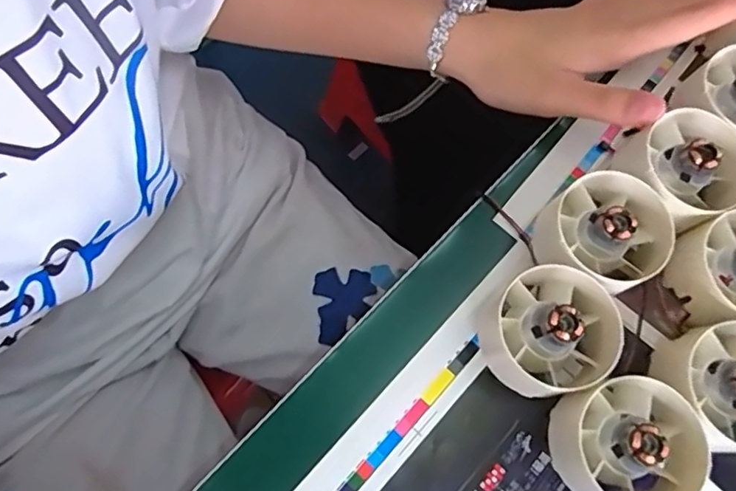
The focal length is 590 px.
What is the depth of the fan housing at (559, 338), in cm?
25.5
